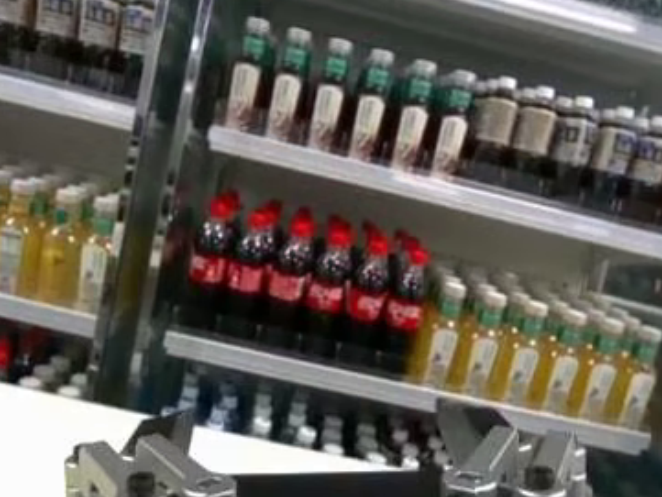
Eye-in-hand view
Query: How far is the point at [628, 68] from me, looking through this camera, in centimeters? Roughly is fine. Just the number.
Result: 120
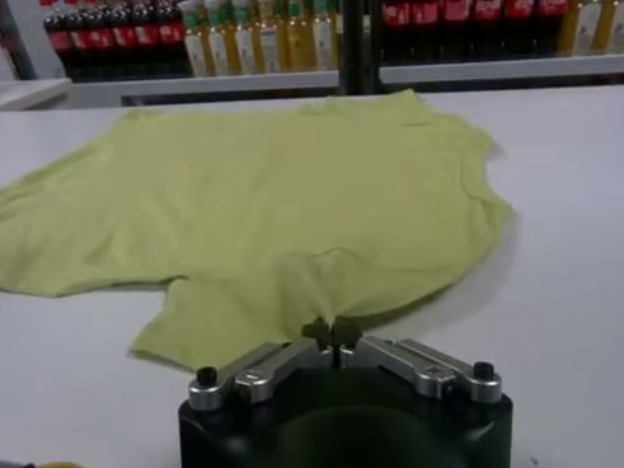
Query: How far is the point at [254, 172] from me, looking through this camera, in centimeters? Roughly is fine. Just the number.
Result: 46
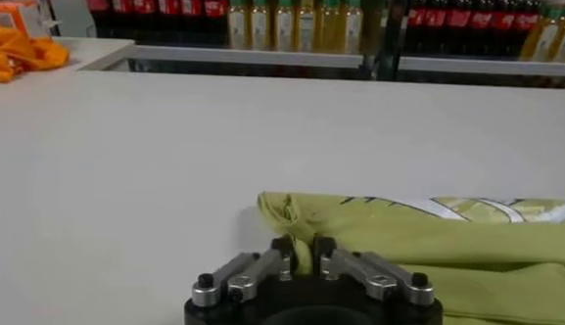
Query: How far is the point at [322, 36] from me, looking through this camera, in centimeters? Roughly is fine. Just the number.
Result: 103
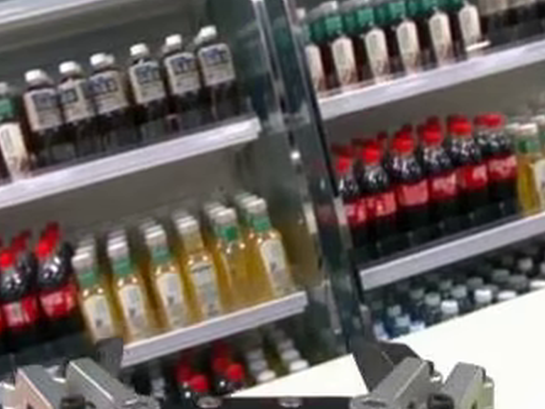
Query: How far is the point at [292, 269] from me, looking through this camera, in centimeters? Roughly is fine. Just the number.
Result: 114
